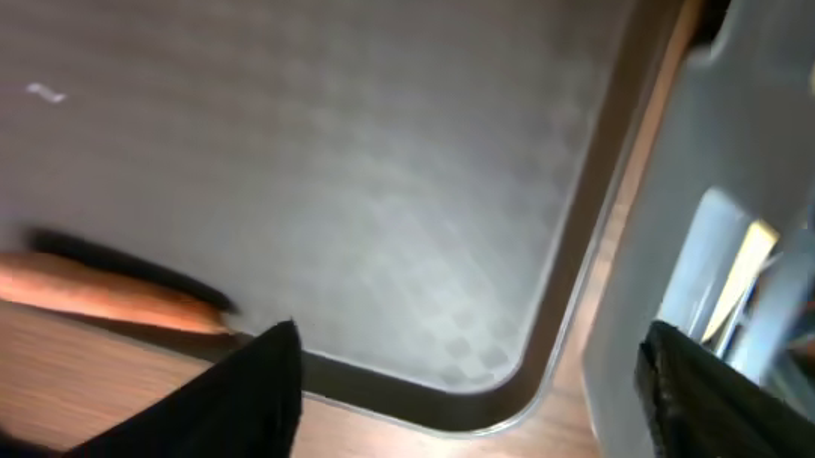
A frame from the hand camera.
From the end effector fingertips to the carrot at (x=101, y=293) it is 23.2 cm.
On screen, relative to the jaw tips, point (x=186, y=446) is lower.
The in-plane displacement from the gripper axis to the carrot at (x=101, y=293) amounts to 18.1 cm to the left and 7.7 cm down.
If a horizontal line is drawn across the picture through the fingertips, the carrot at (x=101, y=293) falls above it.
